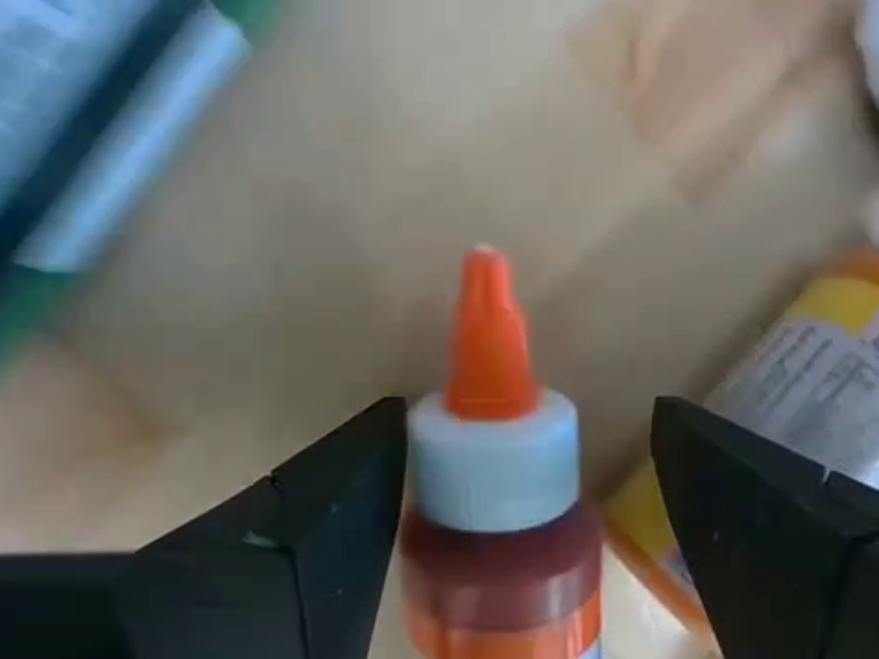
Q: how far left or right do the fingers have to go to be in line with the yellow-orange bottle @ (878, 368)
(in cm) No need to be exact.
A: 6 centimeters right, more or less.
